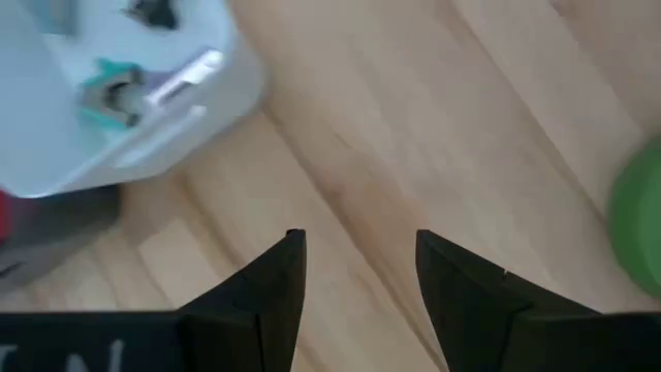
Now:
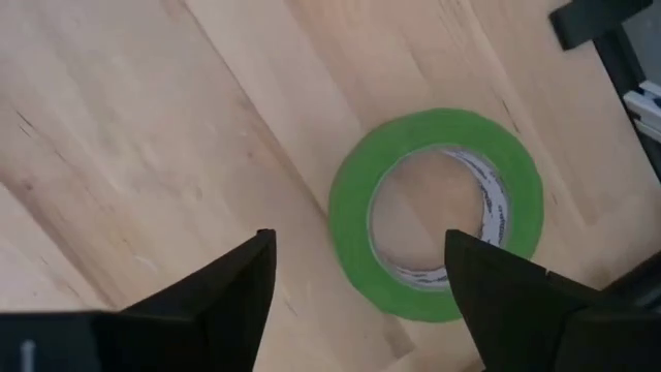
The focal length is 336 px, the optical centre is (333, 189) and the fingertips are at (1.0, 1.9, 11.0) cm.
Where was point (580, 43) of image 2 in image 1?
out of view
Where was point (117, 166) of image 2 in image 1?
[408, 175]
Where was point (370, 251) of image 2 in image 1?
out of view
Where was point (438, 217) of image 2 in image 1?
out of view
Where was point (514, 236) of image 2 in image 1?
out of view
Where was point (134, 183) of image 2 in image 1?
[423, 188]
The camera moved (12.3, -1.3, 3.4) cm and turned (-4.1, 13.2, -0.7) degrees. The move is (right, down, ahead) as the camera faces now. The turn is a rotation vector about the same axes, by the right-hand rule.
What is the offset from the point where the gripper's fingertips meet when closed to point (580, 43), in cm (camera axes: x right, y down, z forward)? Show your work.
In image 1: out of view, so can't triangulate
Depth by eye ≈ 21.1 cm
Right of the camera ≈ 15.8 cm
Down from the camera ≈ -9.3 cm
From the fingertips = (right, down, depth) - fingertips = (15.8, -9.3, 21.1) - (1.0, 1.9, 11.0) = (14.8, -11.2, 10.1) cm
Is that point where the fingertips would close? no
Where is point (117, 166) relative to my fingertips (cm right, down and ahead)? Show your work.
In image 1: (408, 175)
Lens distortion: small
With the camera's turn undone = (408, 175) rotated by (4.1, -13.2, 0.7) degrees = (330, 152)
Parallax in x = 330 - 117 = 213 px
Pixels from centre = 330 - 333 = -3 px
Depth = (focal length · move right - pixels from centre · move ahead) / parallax = (336 · 12.3 - (-3) · 3.4) / 213 = (4132.8 - (-10.2)) / 213 = 4143 / 213 = 19.5 cm
Right of the camera = (x - centre x) · depth / focal length = (117 - 333) · 19.5 / 336 = -12.5 cm
Down from the camera = (y - centre y) · depth / focal length = (166 - 189) · 19.5 / 336 = -1.3 cm
From the fingertips = (right, down, depth) - fingertips = (-12.5, -1.3, 19.5) - (1.0, 1.9, 11.0) = (-13.5, -3.2, 8.5) cm
Is that point where the fingertips would close? no
